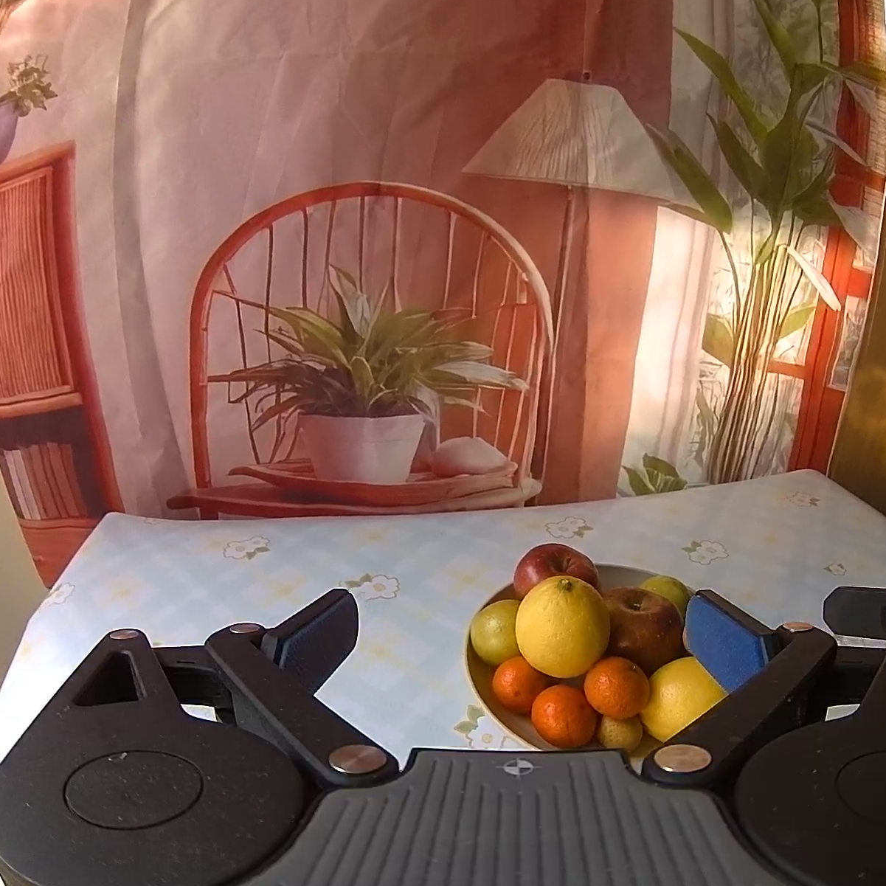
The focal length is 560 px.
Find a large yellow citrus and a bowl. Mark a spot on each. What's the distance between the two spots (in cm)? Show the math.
Large yellow citrus: pixel (561, 628), depth ≈ 29.4 cm
Bowl: pixel (516, 724), depth ≈ 30.2 cm
Gap across the image ≈ 6.8 cm
Depth gap = 30.2 - 29.4 = 0.8 cm
Total distance = √(gap across the image² + depth gap²) = √(6.8² + 0.8²) = 6.8 cm
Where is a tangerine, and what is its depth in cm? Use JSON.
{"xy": [565, 721], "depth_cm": 28.8}
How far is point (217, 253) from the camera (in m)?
0.469
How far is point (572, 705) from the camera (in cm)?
29.3
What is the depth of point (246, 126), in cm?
41.7
